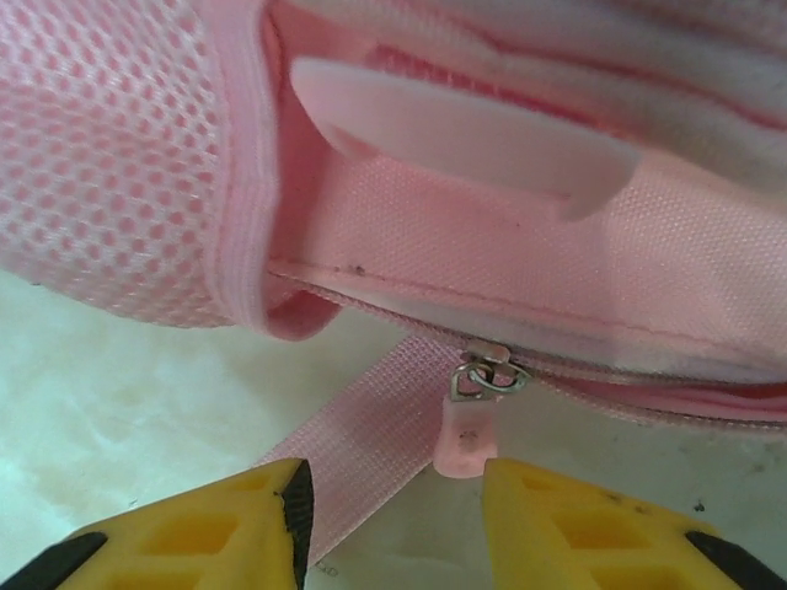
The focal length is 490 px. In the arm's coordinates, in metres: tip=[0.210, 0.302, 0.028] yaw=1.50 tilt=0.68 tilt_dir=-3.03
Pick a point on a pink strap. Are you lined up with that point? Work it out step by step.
Pink strap: at (357, 455)
Spot straight below the gripper: (408, 470)
Error right in the picture ≈ -0.012 m
Error up in the picture ≈ 0.003 m
Picture right, in the arm's axes = (cos(yaw), sin(yaw)) = (cos(1.50), sin(1.50)) = (0.071, 0.997)
Picture up, in the arm's axes = (-sin(yaw), cos(yaw)) = (-0.997, 0.071)
Move = error right × picture right + error up × picture up = -0.012 × (0.071, 0.997) + 0.003 × (-0.997, 0.071) = (-0.004, -0.012) m
Target = tip + move = (0.210, 0.302) + (-0.004, -0.012) = (0.206, 0.290) m
Length of the move = √((-0.004)² + (-0.012)²) = 0.013 m
Lined up (within 0.02 m)? 0.013 < 0.02, so yes
